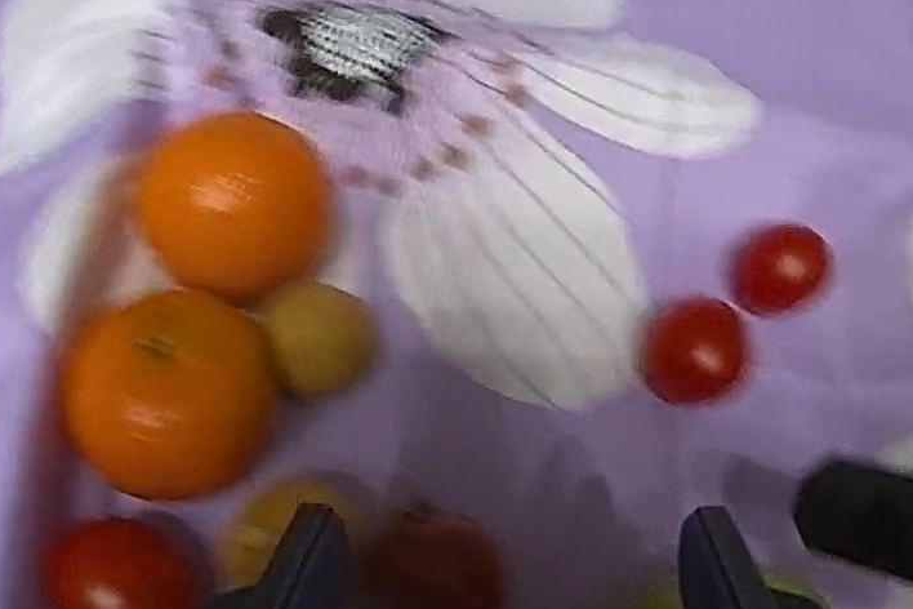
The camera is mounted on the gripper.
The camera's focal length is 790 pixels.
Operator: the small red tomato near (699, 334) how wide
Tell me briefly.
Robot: It's about 26mm across.
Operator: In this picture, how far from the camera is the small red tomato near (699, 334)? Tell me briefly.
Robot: It's 188mm away.
